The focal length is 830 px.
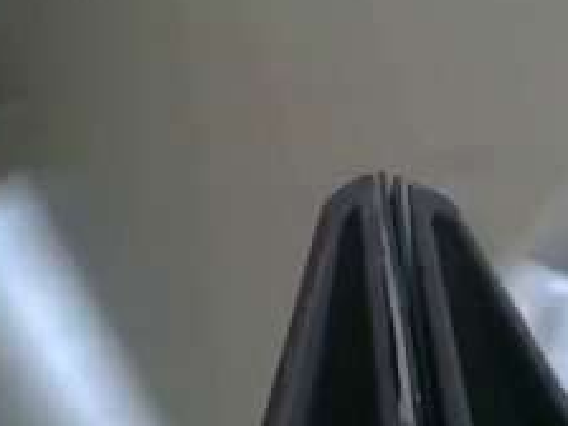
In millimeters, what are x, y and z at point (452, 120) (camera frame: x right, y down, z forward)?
(96, -53, 470)

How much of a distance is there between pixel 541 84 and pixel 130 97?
0.873 ft

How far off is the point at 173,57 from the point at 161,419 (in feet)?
1.238

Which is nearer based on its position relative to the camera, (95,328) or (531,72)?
(531,72)

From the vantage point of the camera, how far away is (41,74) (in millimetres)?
569

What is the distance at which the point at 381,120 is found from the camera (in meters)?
0.490

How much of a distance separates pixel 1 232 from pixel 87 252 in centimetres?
11.5

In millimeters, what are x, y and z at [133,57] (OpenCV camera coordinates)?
(-94, -97, 525)

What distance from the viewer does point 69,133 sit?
60.2 cm

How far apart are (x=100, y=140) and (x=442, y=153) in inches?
9.85

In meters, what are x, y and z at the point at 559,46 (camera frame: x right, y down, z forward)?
(0.137, -0.083, 0.408)

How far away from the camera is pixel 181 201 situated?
24.19 inches

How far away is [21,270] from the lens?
0.769 metres

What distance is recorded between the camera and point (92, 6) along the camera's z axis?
50.8cm

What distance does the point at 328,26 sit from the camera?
0.456 m

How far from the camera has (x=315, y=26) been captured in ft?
1.507

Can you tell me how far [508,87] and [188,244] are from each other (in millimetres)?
301

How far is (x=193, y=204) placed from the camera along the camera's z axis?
0.611 m

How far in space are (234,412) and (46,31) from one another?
15.20 inches
